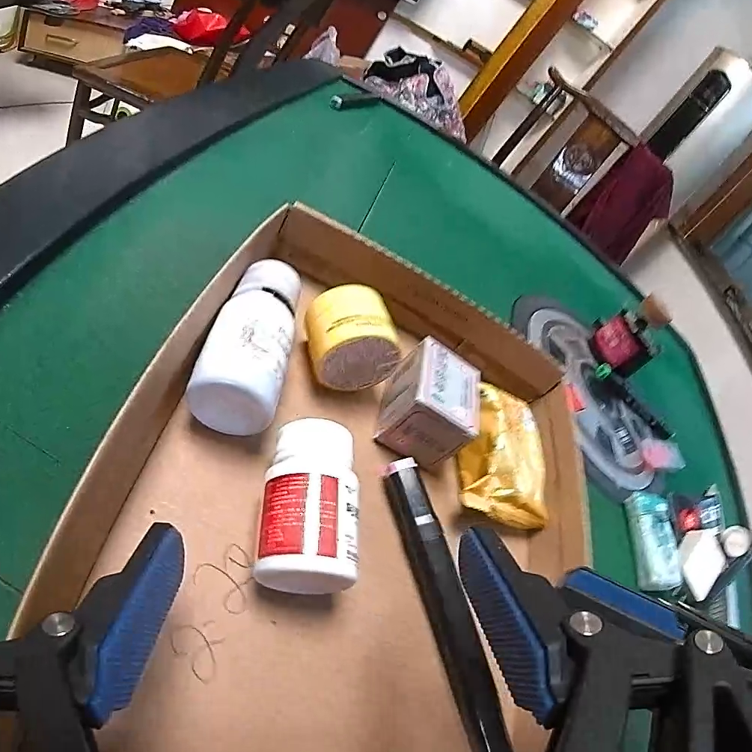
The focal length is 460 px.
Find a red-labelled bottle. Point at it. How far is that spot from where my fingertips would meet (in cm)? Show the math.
Where the fingertips would meet: pixel (321, 528), depth: about 13.1 cm
Red-labelled bottle: pixel (307, 518), depth: about 13.7 cm
Ahead = object depth - fingertip depth = 13.7 - 13.1 = 0.6 cm
Right of the fingertips: about -0.4 cm
Down from the fingertips: about -0.1 cm
Total distance = sqrt(ahead^2 + right^2 + down^2) = sqrt(0.6^2 + (-0.4)^2 + (-0.1)^2) = 0.7 cm
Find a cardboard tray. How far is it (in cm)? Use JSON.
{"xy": [145, 443], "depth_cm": 15.6}
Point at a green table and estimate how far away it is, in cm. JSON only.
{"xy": [40, 353], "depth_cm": 16.5}
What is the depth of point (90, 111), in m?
0.927
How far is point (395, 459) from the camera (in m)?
0.212
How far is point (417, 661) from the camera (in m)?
0.163
